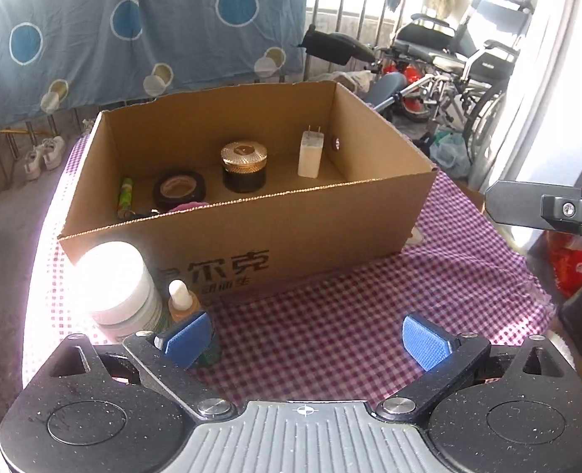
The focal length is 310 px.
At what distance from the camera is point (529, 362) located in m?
0.066

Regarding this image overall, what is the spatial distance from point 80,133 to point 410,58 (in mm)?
1610

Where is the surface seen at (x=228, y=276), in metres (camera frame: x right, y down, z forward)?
(-0.050, 0.032, 0.245)

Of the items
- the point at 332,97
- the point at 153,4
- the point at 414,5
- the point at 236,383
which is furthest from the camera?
the point at 414,5

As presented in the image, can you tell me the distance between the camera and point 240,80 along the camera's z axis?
142.0 centimetres

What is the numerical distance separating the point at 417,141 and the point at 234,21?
3.225ft

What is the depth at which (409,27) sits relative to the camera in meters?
1.149

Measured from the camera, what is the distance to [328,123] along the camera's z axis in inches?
15.72

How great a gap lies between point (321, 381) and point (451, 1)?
2.124m

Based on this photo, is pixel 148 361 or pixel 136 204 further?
pixel 136 204

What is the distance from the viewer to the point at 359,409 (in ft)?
0.197

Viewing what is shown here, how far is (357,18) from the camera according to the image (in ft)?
4.524

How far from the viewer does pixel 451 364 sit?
0.072 m

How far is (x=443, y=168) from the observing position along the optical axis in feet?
3.945

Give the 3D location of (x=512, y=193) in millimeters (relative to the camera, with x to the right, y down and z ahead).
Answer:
(100, -20, 116)

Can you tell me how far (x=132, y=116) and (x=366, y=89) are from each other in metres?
1.371

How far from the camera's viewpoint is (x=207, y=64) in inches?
51.05

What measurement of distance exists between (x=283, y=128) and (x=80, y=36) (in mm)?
1302

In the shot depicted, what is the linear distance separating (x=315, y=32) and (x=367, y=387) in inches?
45.49

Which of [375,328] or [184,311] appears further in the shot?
[375,328]

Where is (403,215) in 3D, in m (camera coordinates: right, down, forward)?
(0.099, -0.019, 0.265)

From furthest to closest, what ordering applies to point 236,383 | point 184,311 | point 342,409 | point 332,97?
1. point 332,97
2. point 236,383
3. point 184,311
4. point 342,409

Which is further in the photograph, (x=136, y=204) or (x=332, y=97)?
(x=332, y=97)
